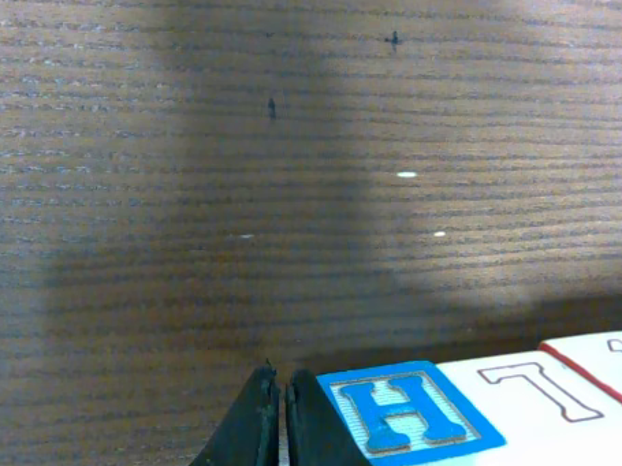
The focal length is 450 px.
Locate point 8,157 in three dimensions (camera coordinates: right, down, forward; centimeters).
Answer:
(-6.5, -1.6, 9.1)

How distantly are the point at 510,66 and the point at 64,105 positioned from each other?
11.5cm

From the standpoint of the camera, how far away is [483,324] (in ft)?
0.394

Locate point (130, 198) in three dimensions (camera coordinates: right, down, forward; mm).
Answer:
(-41, -8, 98)

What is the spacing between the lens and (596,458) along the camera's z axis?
0.309 feet

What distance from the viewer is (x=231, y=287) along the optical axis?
0.337 feet

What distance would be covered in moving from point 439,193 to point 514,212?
2.3 cm

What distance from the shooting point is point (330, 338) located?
109 mm

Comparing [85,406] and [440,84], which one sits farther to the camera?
[440,84]

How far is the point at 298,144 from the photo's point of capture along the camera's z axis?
0.109 metres

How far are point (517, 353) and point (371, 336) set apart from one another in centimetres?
4.3

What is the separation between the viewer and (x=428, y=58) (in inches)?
4.69

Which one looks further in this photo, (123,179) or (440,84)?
(440,84)

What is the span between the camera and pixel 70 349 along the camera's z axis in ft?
0.305

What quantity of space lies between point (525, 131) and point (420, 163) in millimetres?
34

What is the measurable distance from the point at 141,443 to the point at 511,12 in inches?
5.77

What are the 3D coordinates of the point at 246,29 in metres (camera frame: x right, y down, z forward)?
(-0.016, -0.049, 0.106)

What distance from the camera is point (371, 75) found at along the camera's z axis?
0.376 ft

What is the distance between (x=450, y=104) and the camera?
12.0 cm

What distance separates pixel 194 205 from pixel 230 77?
3.2cm
